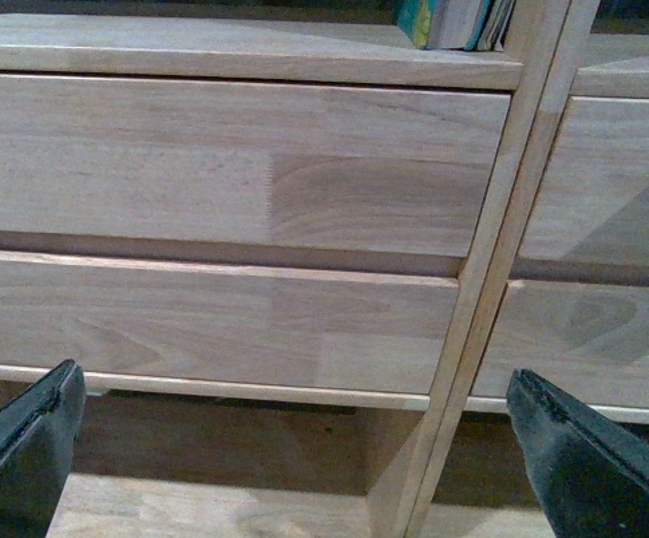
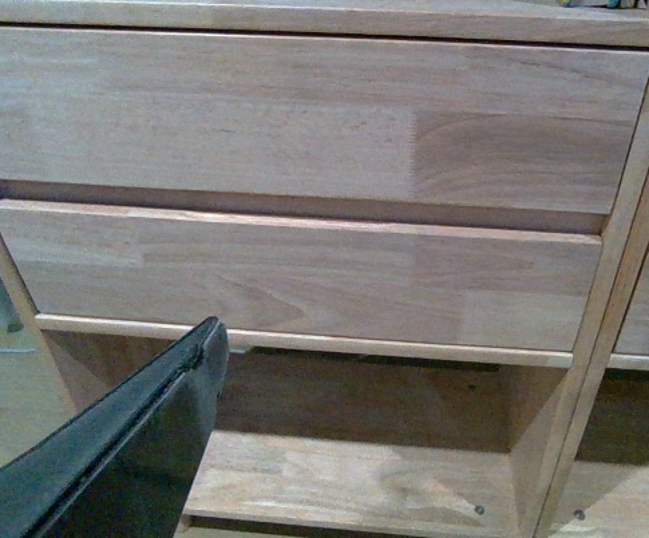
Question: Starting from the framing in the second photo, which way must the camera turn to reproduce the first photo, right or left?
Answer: right

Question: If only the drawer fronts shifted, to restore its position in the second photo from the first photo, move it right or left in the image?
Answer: right

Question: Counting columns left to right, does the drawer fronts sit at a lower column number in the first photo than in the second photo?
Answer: yes

